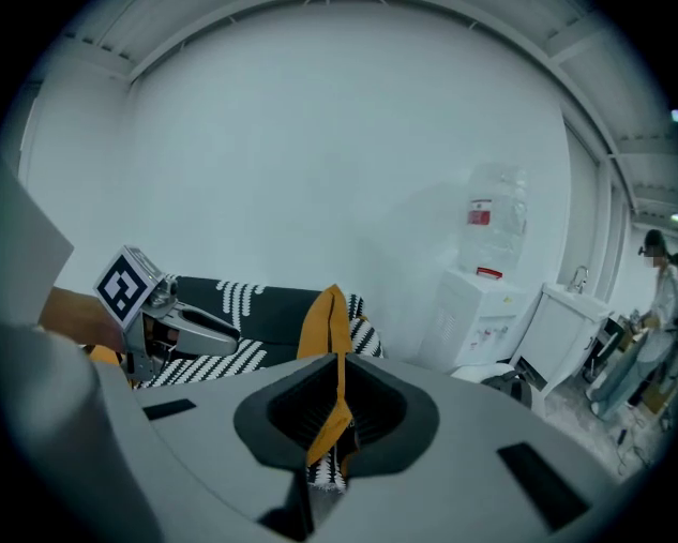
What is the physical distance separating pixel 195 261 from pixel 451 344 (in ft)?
4.594

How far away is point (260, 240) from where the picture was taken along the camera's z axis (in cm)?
72.7

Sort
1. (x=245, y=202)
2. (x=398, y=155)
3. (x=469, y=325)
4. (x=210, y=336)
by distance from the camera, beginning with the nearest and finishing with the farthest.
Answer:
(x=210, y=336)
(x=469, y=325)
(x=398, y=155)
(x=245, y=202)

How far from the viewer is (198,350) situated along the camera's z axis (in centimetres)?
14.7

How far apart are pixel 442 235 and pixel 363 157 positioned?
1.565 ft

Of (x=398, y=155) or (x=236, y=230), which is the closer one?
(x=398, y=155)

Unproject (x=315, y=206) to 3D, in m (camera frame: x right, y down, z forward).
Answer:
(-0.101, -0.280, 0.662)

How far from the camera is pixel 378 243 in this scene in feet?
2.239

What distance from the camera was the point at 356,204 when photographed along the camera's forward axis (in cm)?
64.6

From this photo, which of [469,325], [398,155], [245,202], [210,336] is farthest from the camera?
[245,202]

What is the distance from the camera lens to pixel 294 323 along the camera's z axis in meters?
0.746

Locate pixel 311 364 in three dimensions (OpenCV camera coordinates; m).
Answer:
(-0.017, 0.055, 0.087)

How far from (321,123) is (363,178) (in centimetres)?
31.0

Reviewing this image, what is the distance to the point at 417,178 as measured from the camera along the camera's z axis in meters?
0.586

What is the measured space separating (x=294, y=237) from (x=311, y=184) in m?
0.241

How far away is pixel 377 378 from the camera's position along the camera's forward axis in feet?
0.234

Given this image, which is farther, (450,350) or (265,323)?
(265,323)

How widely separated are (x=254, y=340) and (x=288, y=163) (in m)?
0.882

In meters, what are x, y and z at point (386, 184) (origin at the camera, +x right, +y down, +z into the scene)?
(0.194, -0.360, 0.610)

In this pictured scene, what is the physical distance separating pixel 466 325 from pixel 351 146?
0.830 metres

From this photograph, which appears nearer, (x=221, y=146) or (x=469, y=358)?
(x=469, y=358)

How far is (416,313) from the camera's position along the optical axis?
0.746 metres

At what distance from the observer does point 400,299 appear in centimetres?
73.6
